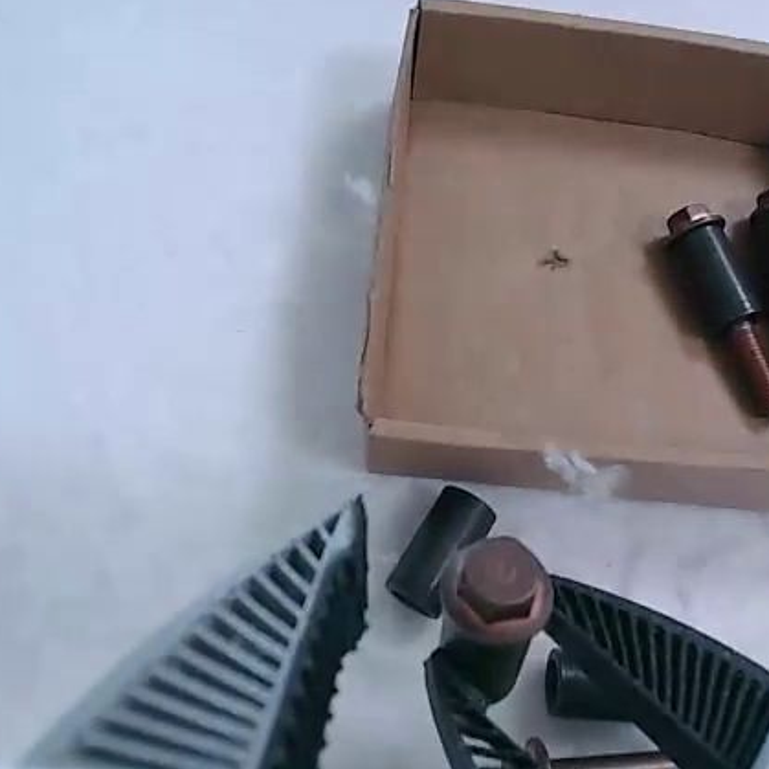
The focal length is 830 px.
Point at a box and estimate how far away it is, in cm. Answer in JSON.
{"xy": [635, 463], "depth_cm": 22.8}
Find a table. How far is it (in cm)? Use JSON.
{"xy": [46, 289], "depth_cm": 27.8}
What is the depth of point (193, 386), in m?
0.269
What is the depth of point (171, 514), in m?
0.250
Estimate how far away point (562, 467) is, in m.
0.229
